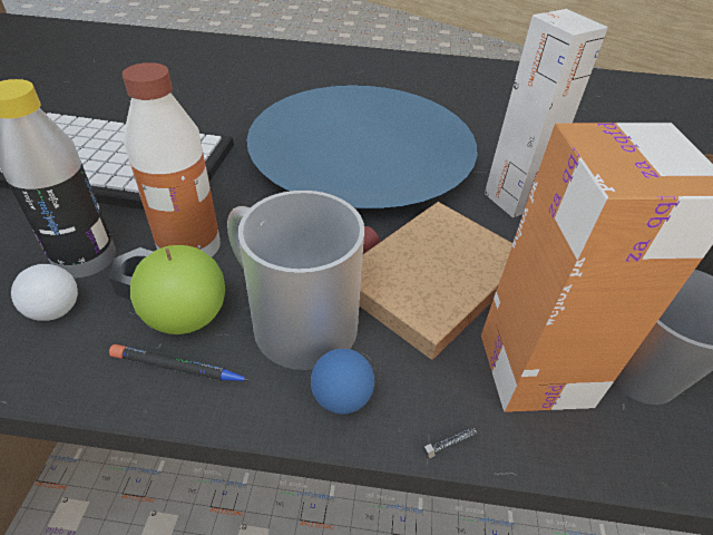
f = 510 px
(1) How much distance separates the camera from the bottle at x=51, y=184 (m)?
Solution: About 0.37 m.
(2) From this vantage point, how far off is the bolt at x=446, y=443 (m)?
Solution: About 0.33 m.
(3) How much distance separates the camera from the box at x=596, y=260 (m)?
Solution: About 0.25 m.
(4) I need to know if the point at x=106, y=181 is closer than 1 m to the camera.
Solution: Yes.
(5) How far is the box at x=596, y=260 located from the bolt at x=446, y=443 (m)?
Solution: About 0.15 m.
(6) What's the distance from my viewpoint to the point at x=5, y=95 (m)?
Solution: About 0.33 m.
